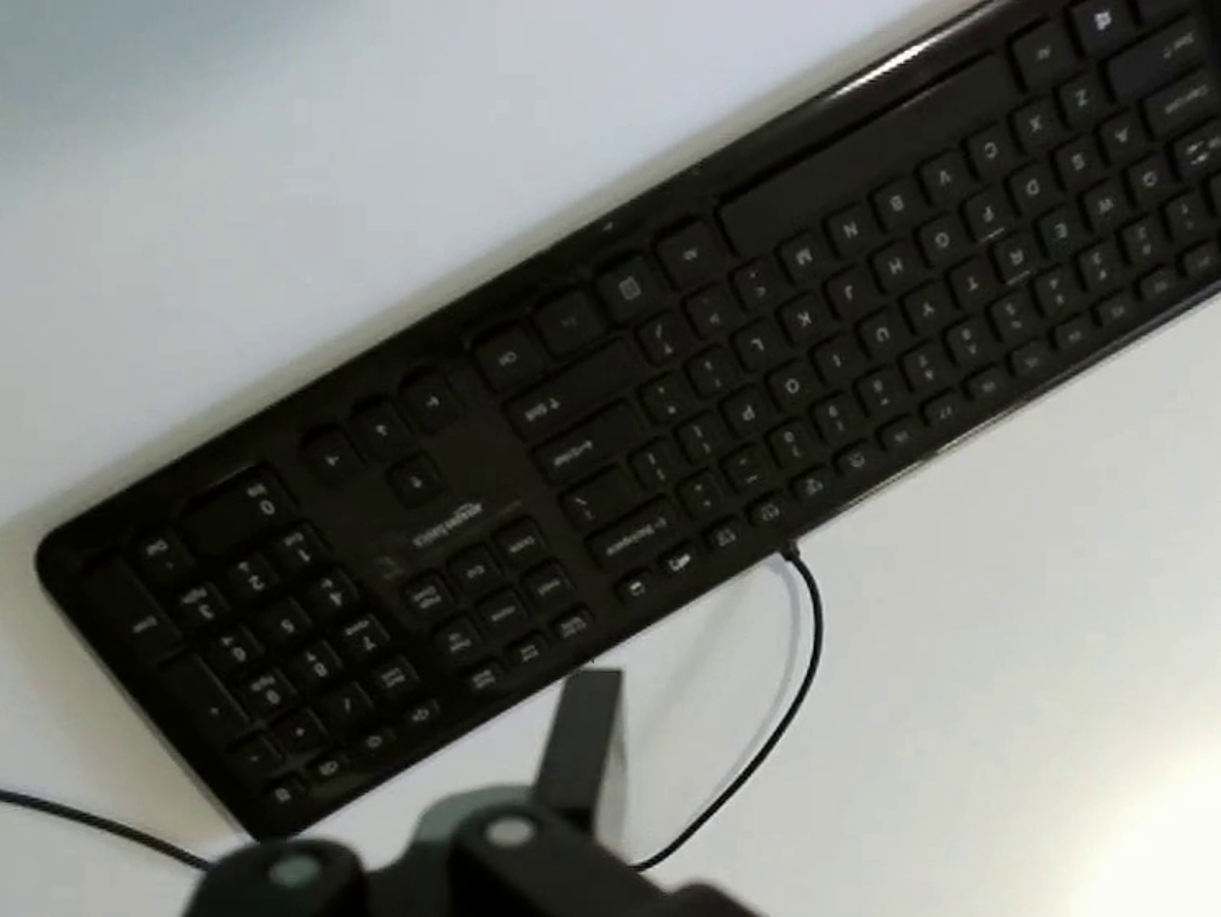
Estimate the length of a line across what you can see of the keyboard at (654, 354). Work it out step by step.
Real size ~ 13.5 cm
Endpoints: (583, 229), (769, 554)
Size in pixels = sqrt((769 - 583)**2 + (554 - 229)**2) = 374 px
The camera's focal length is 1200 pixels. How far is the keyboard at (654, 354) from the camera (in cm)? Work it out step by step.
Depth = focal length * real size / size in pixels = 1200 * 13.5 / 374 = 43.3 cm
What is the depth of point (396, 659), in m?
0.430
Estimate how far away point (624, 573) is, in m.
0.443
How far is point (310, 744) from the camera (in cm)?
43.3
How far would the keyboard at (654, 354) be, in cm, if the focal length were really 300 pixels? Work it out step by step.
Depth = focal length * real size / size in pixels = 300 * 13.5 / 374 = 10.8 cm
